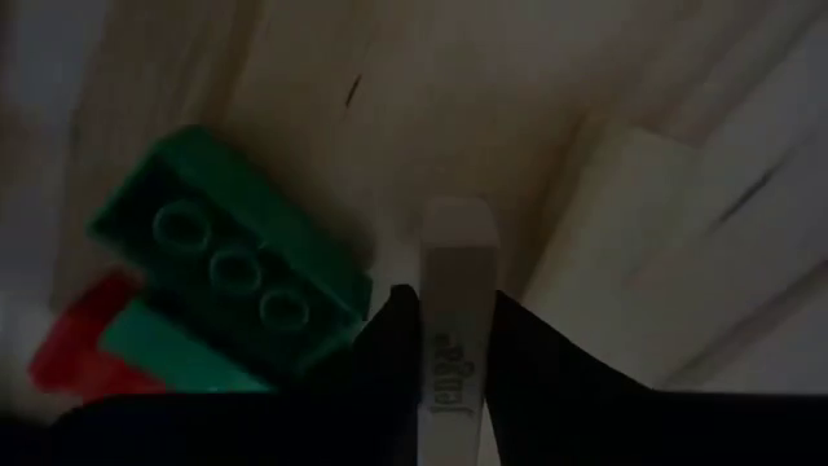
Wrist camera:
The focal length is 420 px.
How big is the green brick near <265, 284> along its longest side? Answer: 6.5 cm
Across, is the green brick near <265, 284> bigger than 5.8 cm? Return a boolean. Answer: false
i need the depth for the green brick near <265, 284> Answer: 10.8 cm
